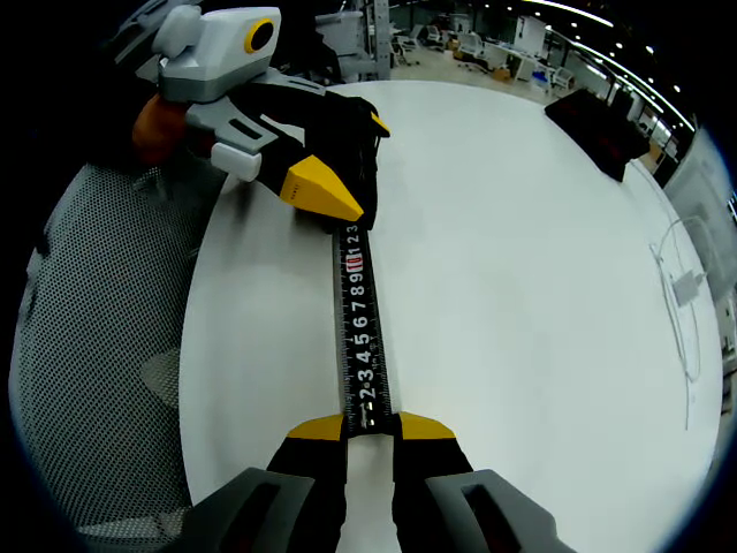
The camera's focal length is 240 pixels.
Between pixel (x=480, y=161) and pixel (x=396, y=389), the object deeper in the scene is pixel (x=480, y=161).
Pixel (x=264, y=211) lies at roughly 8 in from the camera.
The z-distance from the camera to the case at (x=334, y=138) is 5 in.
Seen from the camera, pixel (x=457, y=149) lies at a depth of 9 in.
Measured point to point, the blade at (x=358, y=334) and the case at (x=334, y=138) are 5 in apart.
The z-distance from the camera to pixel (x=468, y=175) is 8 in.
